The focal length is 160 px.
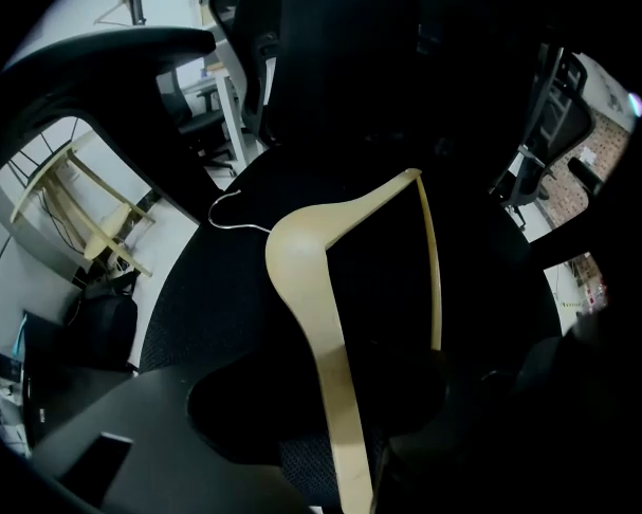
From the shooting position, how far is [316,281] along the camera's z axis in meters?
0.112

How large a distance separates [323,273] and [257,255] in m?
0.056

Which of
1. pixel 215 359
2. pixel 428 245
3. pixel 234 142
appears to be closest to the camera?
pixel 215 359

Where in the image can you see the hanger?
(311,277)

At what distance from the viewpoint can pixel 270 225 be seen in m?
0.140

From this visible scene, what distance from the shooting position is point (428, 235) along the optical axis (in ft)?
0.499

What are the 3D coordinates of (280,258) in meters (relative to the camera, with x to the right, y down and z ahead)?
(-0.031, 0.001, 0.120)

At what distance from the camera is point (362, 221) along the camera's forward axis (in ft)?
0.478

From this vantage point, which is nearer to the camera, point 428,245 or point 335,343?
point 335,343

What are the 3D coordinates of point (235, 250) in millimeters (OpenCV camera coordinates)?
(-73, -6, 126)

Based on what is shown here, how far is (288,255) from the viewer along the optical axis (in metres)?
0.119

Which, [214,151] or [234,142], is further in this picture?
[214,151]

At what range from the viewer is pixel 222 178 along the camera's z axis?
1.054m

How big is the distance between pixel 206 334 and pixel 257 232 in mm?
93

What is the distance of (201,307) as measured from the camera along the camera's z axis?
101 mm

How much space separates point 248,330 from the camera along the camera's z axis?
0.098 metres

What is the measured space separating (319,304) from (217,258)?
94 mm

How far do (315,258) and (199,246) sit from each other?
0.109 metres
